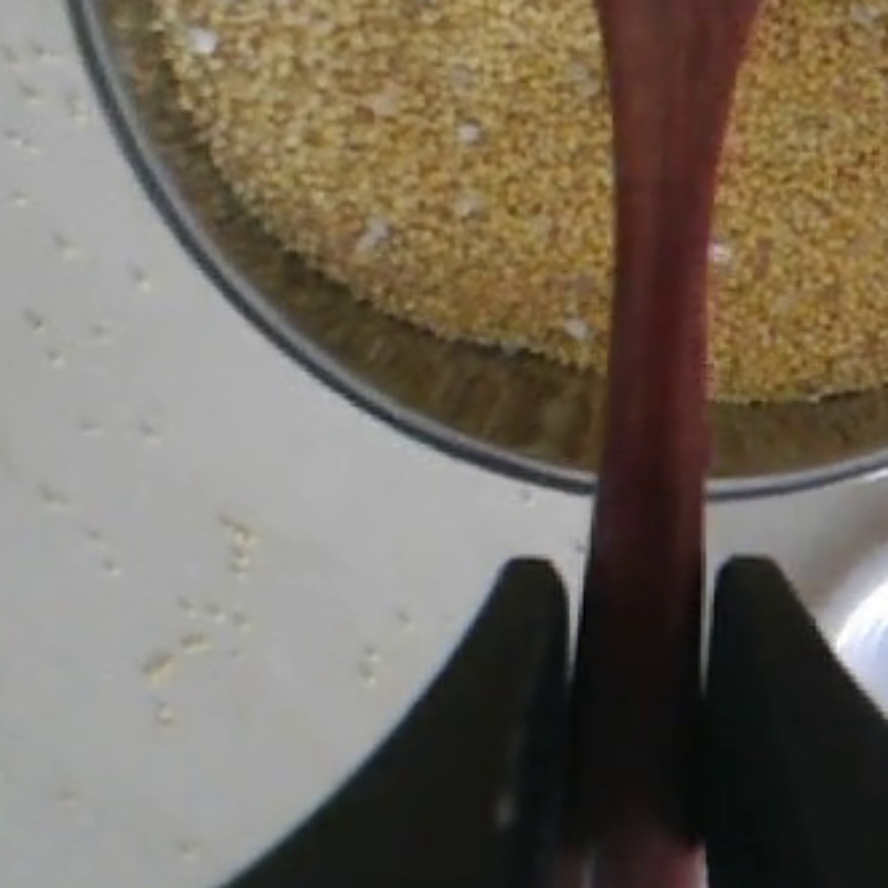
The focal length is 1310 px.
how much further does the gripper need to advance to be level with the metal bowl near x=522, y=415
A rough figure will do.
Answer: 5 centimeters
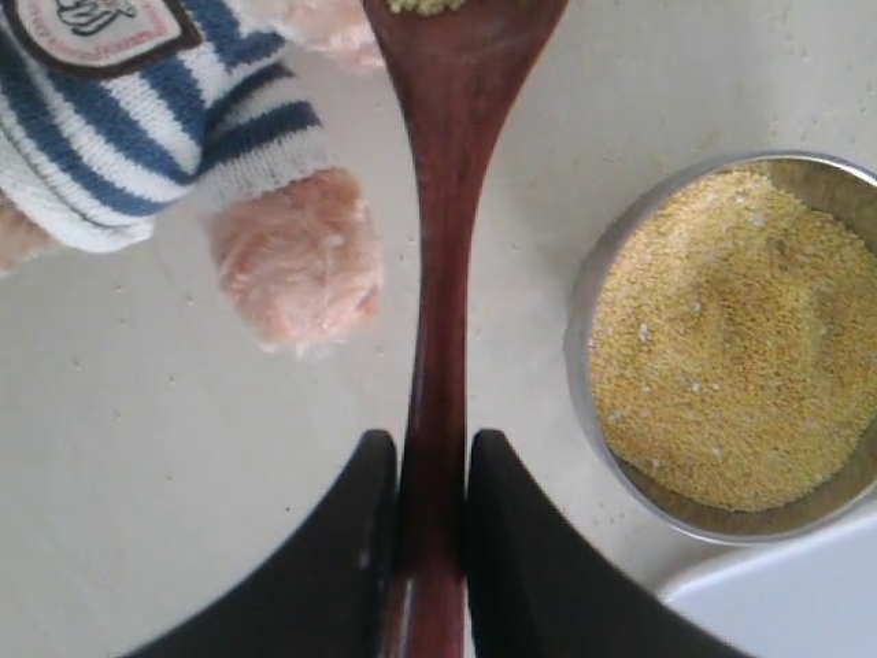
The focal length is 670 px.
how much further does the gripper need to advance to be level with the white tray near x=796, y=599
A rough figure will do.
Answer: 15 centimeters
